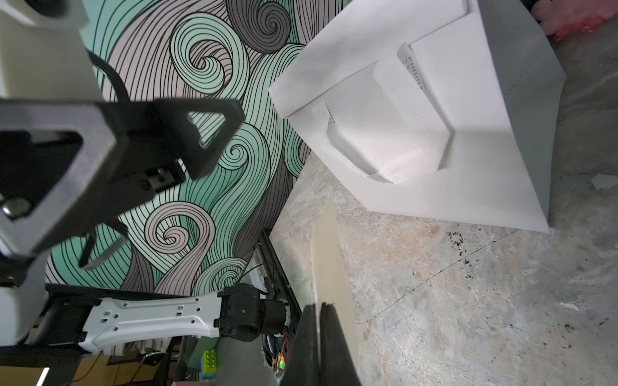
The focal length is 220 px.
Q: Distance of the spot at pixel (268, 350) from the lens in mm?
A: I'd estimate 482mm.
Q: How far is the spot at pixel (131, 331) located from the spot at pixel (268, 350) in mm?
A: About 251mm, straight-line.
Q: Ranking the spot at pixel (421, 86) and the spot at pixel (467, 314) by distance from the camera, which comes out farther?
A: Probably the spot at pixel (467, 314).
Q: does the spot at pixel (187, 202) exceed 300mm in distance from the camera
A: Yes.
Q: Compute the depth of the spot at pixel (232, 96) in camera coordinates. (Unit: mm)
A: 594mm from the camera.
Q: Work out how far the spot at pixel (248, 139) is from the camera's viewpoint. (Unit: mm)
A: Depth: 642mm.
Q: The spot at pixel (131, 331) — depth in mm?
A: About 373mm from the camera.
